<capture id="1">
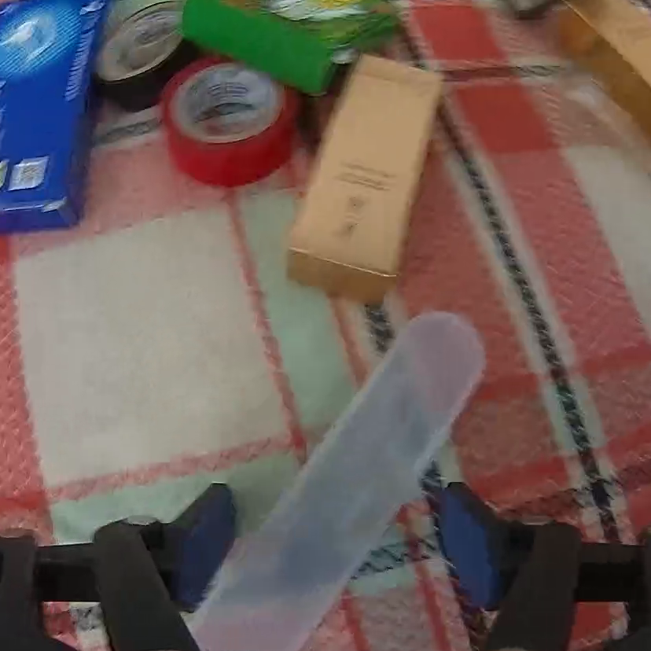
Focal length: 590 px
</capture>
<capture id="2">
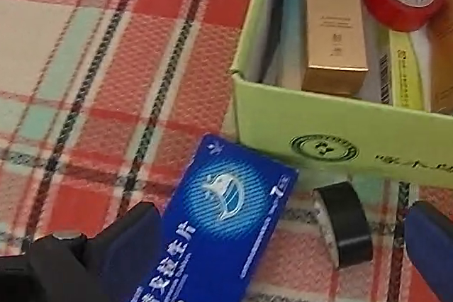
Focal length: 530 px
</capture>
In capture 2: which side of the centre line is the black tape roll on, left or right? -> right
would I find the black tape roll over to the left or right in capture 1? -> left
